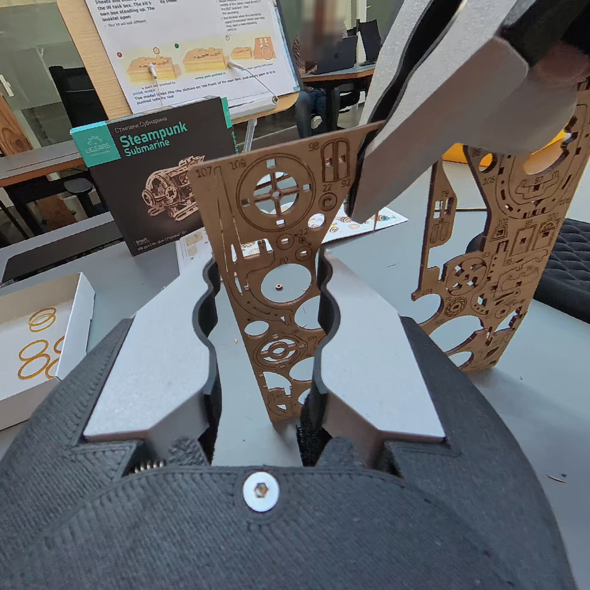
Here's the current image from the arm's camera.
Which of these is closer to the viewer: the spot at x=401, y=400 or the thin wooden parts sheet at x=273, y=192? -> The spot at x=401, y=400.
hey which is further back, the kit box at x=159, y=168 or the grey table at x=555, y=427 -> The kit box.
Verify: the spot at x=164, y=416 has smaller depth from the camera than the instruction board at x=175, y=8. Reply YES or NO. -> YES.
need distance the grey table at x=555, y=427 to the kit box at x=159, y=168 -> 45.9 centimetres.
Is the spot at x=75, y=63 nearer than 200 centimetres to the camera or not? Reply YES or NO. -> NO.
